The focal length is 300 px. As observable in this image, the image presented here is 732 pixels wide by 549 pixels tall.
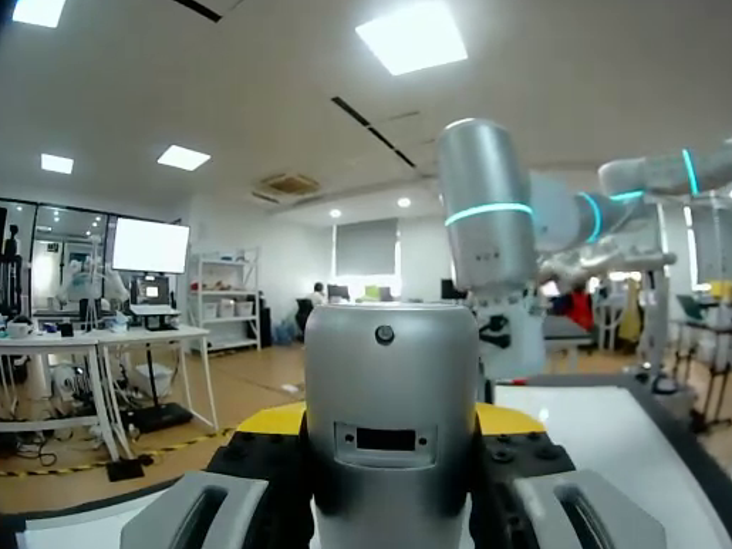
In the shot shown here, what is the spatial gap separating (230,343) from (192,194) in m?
2.516

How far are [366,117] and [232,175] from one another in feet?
7.364

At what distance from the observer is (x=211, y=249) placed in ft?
14.886

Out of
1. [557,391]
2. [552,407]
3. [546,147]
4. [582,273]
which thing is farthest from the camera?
[546,147]

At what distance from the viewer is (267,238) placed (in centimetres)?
541.5

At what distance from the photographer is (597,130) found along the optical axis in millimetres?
2180

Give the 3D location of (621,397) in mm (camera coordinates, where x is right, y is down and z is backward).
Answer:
(537, 267, -428)

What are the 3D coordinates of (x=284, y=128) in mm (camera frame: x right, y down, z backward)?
(-860, -1484, -2761)

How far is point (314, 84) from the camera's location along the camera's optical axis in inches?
82.07

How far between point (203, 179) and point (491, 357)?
4630 millimetres

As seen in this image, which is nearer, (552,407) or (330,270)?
(552,407)

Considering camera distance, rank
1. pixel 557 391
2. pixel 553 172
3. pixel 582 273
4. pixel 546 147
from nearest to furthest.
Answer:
1. pixel 557 391
2. pixel 582 273
3. pixel 546 147
4. pixel 553 172

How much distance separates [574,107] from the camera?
195.5 centimetres

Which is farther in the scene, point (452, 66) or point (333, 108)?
point (333, 108)

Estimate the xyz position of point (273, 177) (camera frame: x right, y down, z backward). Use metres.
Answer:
(-1.348, -1.388, -4.038)

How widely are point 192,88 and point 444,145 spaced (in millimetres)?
2662

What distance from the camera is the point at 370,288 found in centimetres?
263.5

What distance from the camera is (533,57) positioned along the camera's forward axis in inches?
59.38

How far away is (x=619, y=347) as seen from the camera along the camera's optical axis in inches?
129.17

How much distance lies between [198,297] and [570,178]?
5.583 m

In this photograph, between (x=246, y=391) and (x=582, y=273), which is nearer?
(x=582, y=273)

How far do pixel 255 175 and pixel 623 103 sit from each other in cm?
447.7

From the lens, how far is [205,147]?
293.0 centimetres
